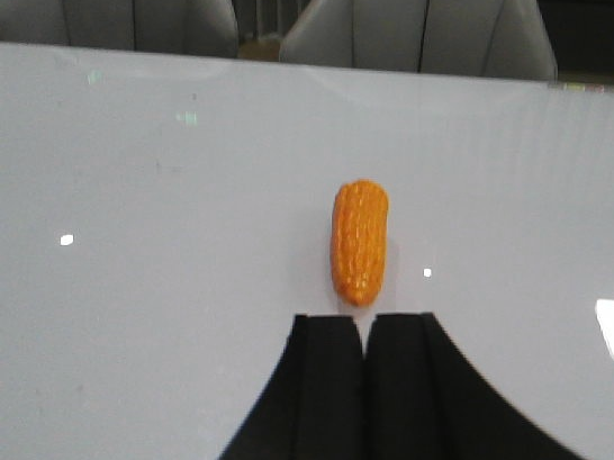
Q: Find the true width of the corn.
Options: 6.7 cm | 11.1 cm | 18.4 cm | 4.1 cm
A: 4.1 cm
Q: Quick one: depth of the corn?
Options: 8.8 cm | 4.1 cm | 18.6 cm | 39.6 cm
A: 39.6 cm
